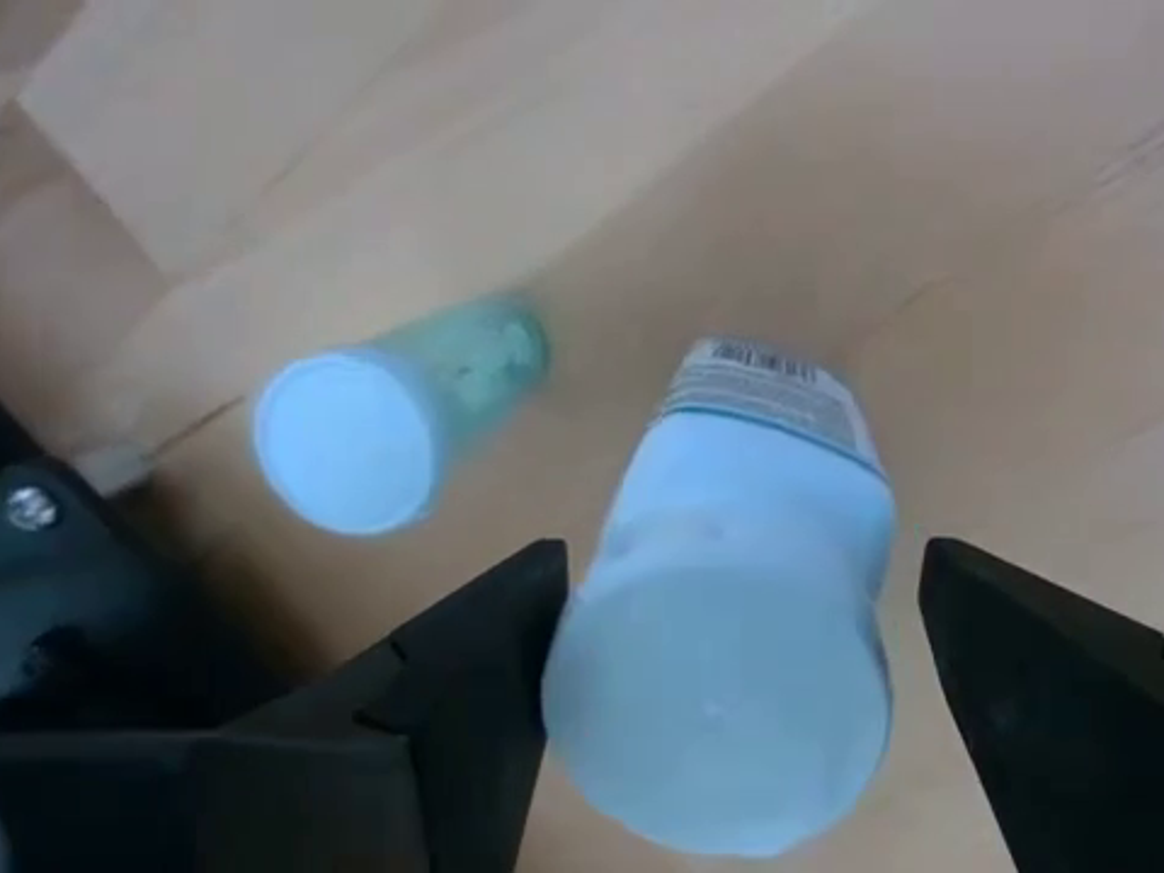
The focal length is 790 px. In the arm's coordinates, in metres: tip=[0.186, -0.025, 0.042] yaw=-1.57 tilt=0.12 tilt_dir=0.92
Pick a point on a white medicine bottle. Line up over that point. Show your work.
White medicine bottle: at (721, 655)
Where the gripper would land: (741, 580)
Offset right in the image ≈ -0.002 m
Offset up in the image ≈ 0.004 m
Image right, in the arm's axes = (cos(yaw), sin(yaw)) = (cos(-1.57), sin(-1.57)) = (0.001, -1.000)
Image up, in the arm's axes = (-sin(yaw), cos(yaw)) = (1.000, 0.001)
Move = offset right × image right + offset up × image up = -0.002 × (0.001, -1.000) + 0.004 × (1.000, 0.001) = (0.004, 0.002) m
Goal = tip + move = (0.186, -0.025) + (0.004, 0.002) = (0.190, -0.023) m
Length of the move = √(0.004² + 0.002²) = 0.004 m
Already lined up (within 0.02 m)? 0.004 < 0.02, so yes
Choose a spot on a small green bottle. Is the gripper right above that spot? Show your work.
Small green bottle: at (384, 425)
Where the gripper would land: (741, 580)
Offset right in the image ≈ -0.049 m
Offset up in the image ≈ 0.022 m
Image right, in the arm's axes = (cos(yaw), sin(yaw)) = (cos(-1.57), sin(-1.57)) = (0.001, -1.000)
Image up, in the arm's axes = (-sin(yaw), cos(yaw)) = (1.000, 0.001)
Move = offset right × image right + offset up × image up = -0.049 × (0.001, -1.000) + 0.022 × (1.000, 0.001) = (0.022, 0.049) m
Goal = tip + move = (0.186, -0.025) + (0.022, 0.049) = (0.208, 0.024) m
Length of the move = √(0.022² + 0.049²) = 0.054 m
Lined up (within 0.02 m)? 0.054 ≥ 0.02, so no
